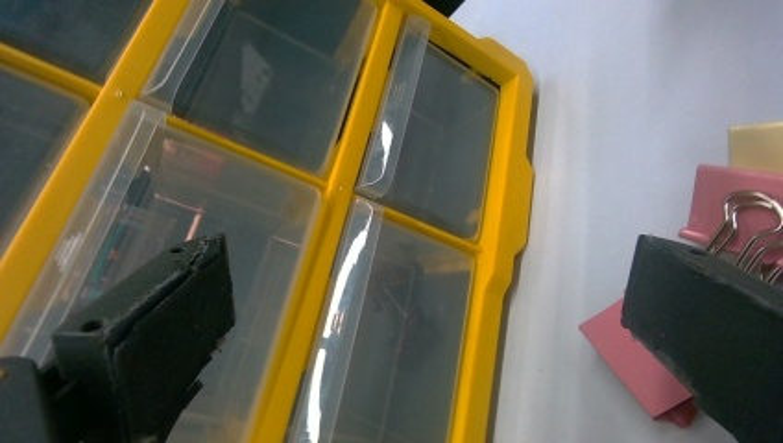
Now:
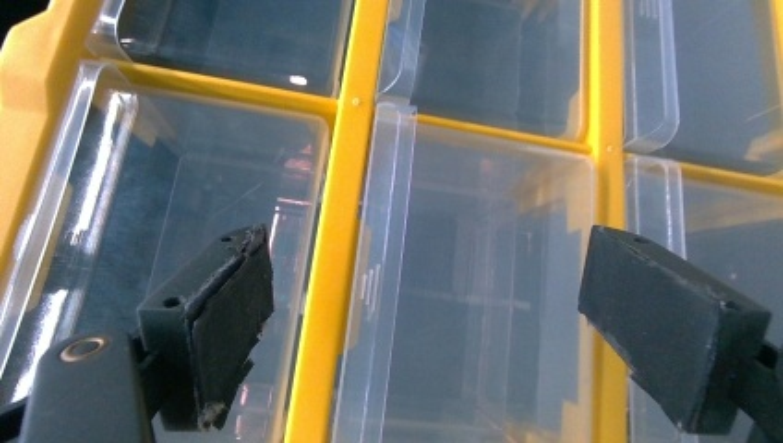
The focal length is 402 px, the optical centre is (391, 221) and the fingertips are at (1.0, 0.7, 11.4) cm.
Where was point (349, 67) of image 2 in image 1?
[122, 62]
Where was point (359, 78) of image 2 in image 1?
[128, 74]
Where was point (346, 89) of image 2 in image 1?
[112, 80]
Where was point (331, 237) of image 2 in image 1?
[48, 204]
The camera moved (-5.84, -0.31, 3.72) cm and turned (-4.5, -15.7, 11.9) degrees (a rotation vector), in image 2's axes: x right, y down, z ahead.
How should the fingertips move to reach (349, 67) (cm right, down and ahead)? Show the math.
Same point in image 1: (122, 62)
Lens distortion: small
Without the rotation = (122, 62) rotated by (4.5, 15.7, -11.9) degrees = (229, 92)
Parallax in x = 229 - 349 = -120 px
Pixels from centre = 229 - 391 = -162 px
Depth = (focal length * move right - pixels from centre * move ahead) / parallax = (402 * (-5.84) - (-162) * 3.72) / (-120) = (-2347.68 - (-602.64)) / (-120) = -1745.04 / (-120) = 14.5 cm
Right of the camera = (x - centre x) * depth / focal length = (349 - 391) * 14.5 / 402 = -1.5 cm
Down from the camera = (y - centre y) * depth / focal length = (67 - 221) * 14.5 / 402 = -5.6 cm
Offset = (right, down, depth) - fingertips = (-1.5, -5.6, 14.5) - (1.0, 0.7, 11.4) = (-2.5, -6.3, 3.1) cm
Would the fingertips close on that exact spot? no
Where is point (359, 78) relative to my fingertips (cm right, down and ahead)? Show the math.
Same point in image 1: (128, 74)
Lens distortion: small
Without the rotation = (128, 74) rotated by (4.5, 15.7, -11.9) degrees = (236, 101)
Parallax in x = 236 - 359 = -123 px
Pixels from centre = 236 - 391 = -155 px
Depth = (focal length * move right - pixels from centre * move ahead) / parallax = (402 * (-5.84) - (-155) * 3.72) / (-123) = (-2347.68 - (-576.6)) / (-123) = -1771.08 / (-123) = 14.4 cm
Right of the camera = (x - centre x) * depth / focal length = (359 - 391) * 14.4 / 402 = -1.1 cm
Down from the camera = (y - centre y) * depth / focal length = (78 - 221) * 14.4 / 402 = -5.1 cm
Offset = (right, down, depth) - fingertips = (-1.1, -5.1, 14.4) - (1.0, 0.7, 11.4) = (-2.1, -5.8, 3.0) cm
Would the fingertips close on that exact spot? no
